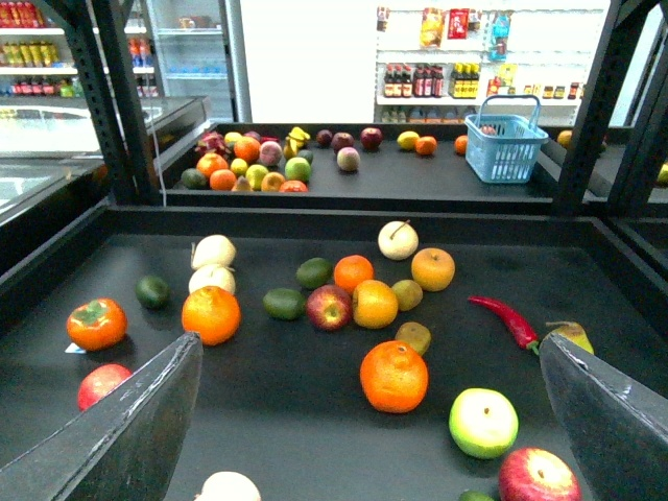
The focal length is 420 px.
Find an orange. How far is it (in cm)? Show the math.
Position in the image: (394, 376)
Edges: (394, 340), (394, 413)
Size in pixels = 413 - 340 = 73 px
Physical size ~ 9.8 cm
Depth = focal length * physical size / size in pixels = 420 * 9.8 / 73 = 56.4 cm
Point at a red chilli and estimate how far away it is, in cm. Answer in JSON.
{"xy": [505, 318], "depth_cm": 74.7}
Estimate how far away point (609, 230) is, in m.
0.951
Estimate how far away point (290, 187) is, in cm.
126.8
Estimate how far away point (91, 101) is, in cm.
89.5
